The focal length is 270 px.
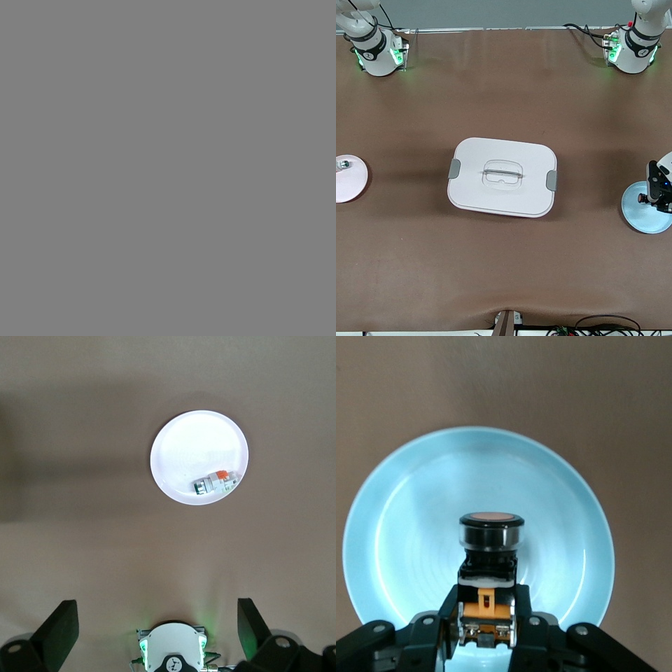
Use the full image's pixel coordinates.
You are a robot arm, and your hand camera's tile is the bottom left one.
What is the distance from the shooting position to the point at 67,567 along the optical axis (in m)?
0.64

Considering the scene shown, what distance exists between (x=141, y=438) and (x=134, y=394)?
7.6cm

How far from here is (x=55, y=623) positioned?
124mm

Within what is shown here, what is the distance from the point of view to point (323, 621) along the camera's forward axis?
2.497 feet

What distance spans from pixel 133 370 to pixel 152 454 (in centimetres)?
14.3

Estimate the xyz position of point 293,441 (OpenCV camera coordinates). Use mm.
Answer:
(241, -119, 512)

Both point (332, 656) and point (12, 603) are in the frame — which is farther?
point (12, 603)

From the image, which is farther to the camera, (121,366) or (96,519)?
(96,519)

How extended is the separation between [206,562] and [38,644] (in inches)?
21.82

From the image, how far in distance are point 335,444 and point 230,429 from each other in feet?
0.71

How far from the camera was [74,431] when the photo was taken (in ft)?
1.62

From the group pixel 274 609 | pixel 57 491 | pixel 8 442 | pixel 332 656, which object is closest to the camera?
pixel 332 656

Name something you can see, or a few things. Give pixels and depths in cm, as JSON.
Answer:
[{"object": "plate", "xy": [181, 456], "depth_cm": 51.5}]

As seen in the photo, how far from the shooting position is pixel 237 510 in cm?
57.8

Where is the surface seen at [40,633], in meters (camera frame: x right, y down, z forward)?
(-0.055, 0.055, 0.116)

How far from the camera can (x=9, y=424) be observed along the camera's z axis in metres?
0.48

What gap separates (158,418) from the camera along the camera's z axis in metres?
0.49

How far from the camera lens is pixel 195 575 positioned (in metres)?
0.66
